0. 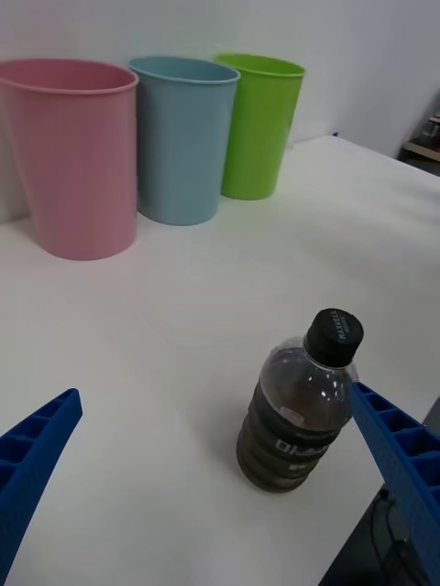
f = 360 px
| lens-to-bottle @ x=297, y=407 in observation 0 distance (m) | 0.231 |
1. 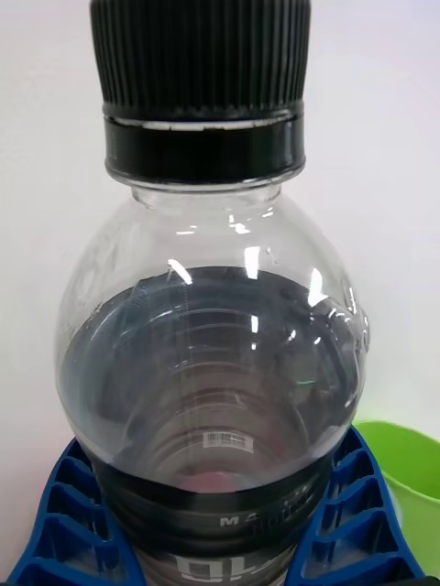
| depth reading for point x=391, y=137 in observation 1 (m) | 0.426 |
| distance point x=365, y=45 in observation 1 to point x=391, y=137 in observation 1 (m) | 0.103 |
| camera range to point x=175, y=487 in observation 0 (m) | 0.305 |
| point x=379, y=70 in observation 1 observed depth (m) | 0.400 |
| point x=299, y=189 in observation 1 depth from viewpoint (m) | 0.400 |
